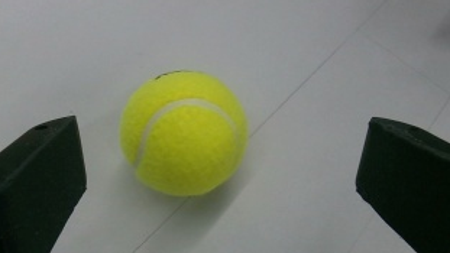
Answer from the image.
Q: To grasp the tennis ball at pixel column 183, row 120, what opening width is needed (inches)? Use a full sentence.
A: The tennis ball at pixel column 183, row 120 measures 2.4 inches across.
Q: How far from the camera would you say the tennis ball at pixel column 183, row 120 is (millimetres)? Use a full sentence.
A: Measured from the camera, the tennis ball at pixel column 183, row 120 is 137 millimetres away.
